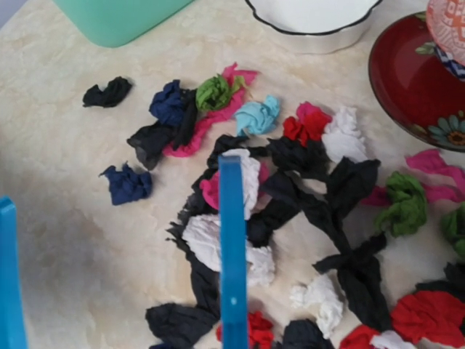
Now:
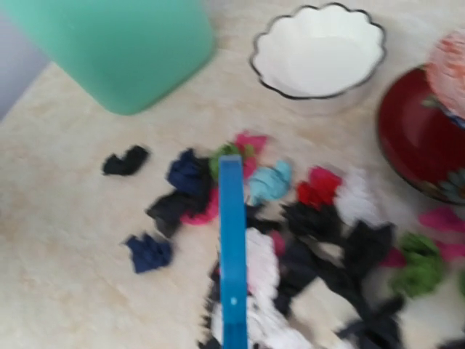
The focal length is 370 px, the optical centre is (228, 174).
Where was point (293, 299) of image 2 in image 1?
[273, 231]
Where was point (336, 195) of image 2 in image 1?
[325, 133]
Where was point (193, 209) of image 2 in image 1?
[177, 141]
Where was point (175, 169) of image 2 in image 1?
[159, 101]
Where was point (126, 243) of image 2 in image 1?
[104, 175]
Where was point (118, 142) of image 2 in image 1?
[100, 75]
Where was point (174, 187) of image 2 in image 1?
[157, 119]
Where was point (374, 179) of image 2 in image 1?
[363, 120]
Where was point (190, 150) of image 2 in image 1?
[176, 82]
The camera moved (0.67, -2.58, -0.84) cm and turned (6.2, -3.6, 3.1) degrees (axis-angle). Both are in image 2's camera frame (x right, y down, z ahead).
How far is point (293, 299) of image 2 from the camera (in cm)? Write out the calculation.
Same point in image 1: (273, 231)
Lens distortion: small
Corrected for the turn = (273, 231) rotated by (-6.2, 3.6, -3.1) degrees = (302, 270)
Disparity in y = 270 - 299 = -29 px
Pixels from centre = 270 - 174 = 96 px
Depth = (focal length * move down - pixels from centre * move ahead) / disparity = (370 * (-2.58) - 96 * (-0.84)) / (-29) = (-954.6 - (-80.64)) / (-29) = -873.96 / (-29) = 30.1 cm
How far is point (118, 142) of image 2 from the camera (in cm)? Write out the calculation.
Same point in image 1: (100, 75)
Lens distortion: too large to triangulate
Depth by eye: about 46.1 cm
